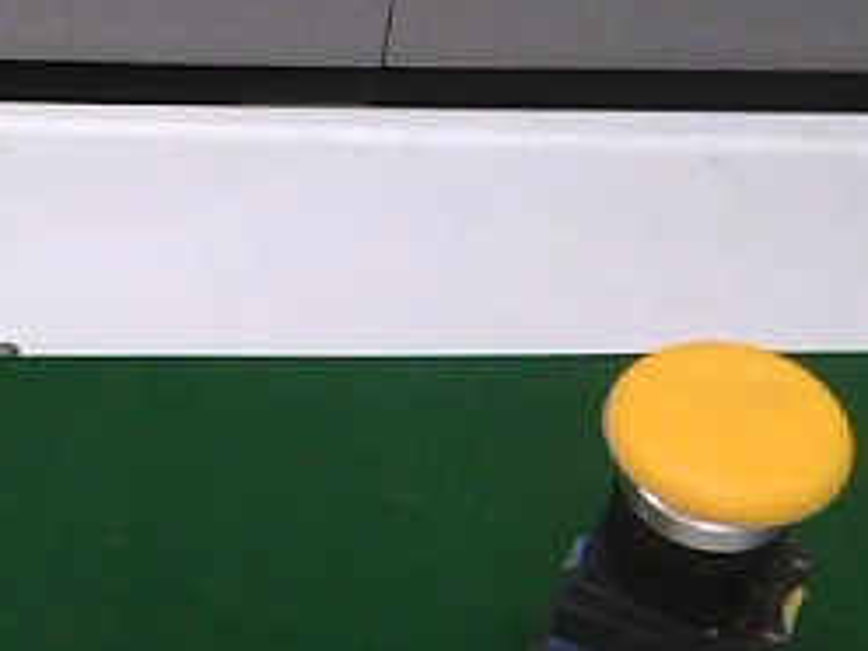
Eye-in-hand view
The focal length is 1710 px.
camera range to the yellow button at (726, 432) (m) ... 0.275
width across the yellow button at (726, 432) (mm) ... 38
